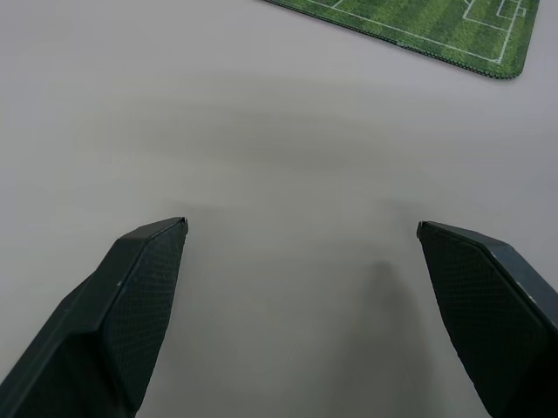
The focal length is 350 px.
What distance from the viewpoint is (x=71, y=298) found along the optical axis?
0.06 m

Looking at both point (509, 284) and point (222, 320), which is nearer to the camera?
point (509, 284)

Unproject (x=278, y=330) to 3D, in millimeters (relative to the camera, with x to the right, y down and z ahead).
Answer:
(0, 33, 95)

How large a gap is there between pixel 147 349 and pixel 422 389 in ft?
0.22

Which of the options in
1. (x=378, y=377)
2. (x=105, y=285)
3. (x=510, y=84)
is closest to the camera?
(x=105, y=285)

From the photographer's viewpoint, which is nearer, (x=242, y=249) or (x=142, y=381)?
(x=142, y=381)

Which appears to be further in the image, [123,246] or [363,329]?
[363,329]

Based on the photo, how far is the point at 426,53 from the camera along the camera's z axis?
0.19 meters

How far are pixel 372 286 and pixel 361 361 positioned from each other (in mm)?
22

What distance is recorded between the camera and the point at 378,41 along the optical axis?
0.649ft

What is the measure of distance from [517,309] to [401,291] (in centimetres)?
4.3

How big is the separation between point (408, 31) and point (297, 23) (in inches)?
2.60

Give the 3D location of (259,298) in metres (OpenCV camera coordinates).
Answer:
(-0.006, 0.026, 0.100)

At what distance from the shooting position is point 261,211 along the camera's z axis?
0.12 metres

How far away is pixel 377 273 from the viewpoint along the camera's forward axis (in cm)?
10.6

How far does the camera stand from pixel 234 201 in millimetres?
119

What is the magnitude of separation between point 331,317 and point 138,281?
2.16 inches

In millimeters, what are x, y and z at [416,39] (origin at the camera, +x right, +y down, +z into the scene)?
(80, -99, 197)

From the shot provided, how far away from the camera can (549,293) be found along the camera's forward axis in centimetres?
6.0

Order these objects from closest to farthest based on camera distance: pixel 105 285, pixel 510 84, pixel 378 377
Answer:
1. pixel 105 285
2. pixel 378 377
3. pixel 510 84

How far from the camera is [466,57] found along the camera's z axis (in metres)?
0.19

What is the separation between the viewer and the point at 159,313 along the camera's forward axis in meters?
0.08
